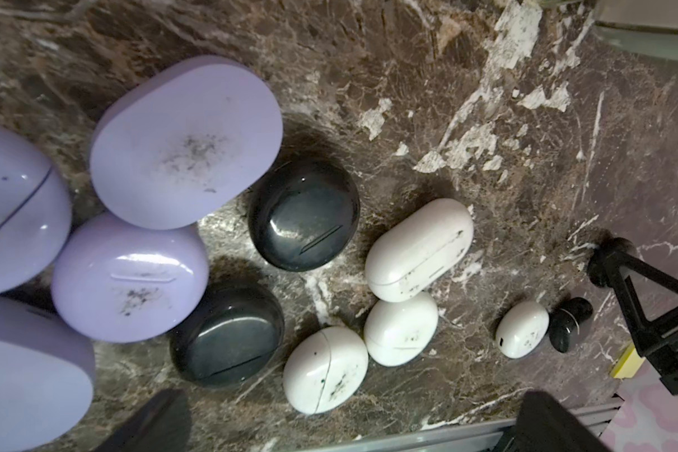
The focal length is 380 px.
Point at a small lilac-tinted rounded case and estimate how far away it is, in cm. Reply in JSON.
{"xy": [187, 140], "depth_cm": 11.1}
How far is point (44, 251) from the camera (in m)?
0.111
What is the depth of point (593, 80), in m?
0.241
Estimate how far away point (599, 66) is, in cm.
23.7
